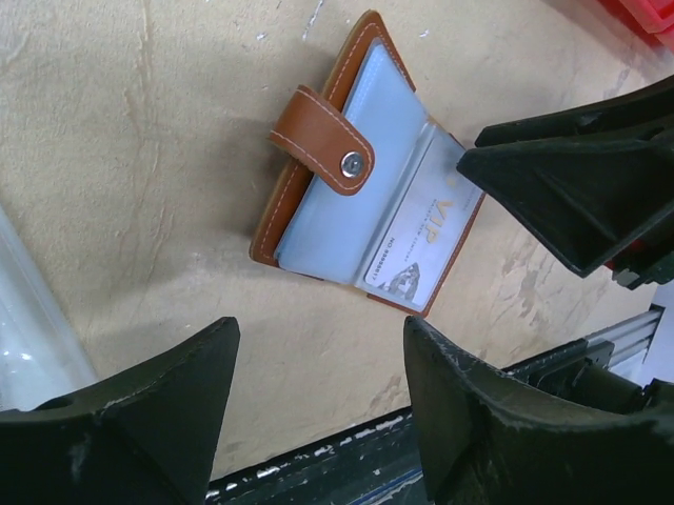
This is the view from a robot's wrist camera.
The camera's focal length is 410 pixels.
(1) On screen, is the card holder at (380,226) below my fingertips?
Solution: no
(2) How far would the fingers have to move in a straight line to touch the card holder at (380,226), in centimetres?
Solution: 8cm
